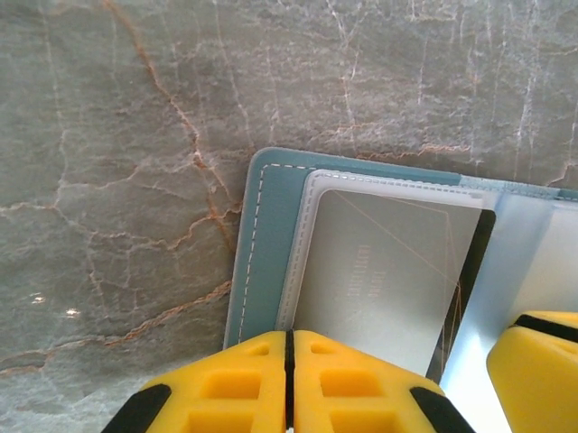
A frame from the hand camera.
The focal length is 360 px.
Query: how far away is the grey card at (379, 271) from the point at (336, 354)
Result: 2.9 cm
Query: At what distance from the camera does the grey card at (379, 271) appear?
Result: 9.7 cm
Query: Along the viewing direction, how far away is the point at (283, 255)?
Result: 9.0 cm
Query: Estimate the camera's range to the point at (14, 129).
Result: 6.9 cm
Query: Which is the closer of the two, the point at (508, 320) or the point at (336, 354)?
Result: the point at (336, 354)
